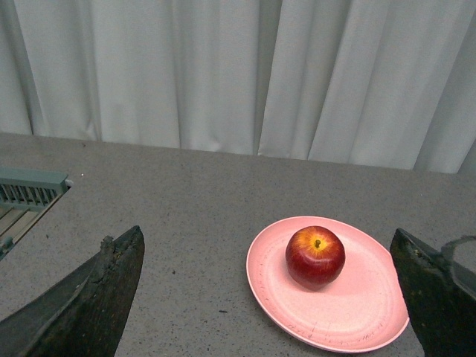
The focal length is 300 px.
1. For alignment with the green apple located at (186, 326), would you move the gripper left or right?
This image doesn't seem to have a green apple in it.
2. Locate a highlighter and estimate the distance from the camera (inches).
I can't find the highlighter in this picture.
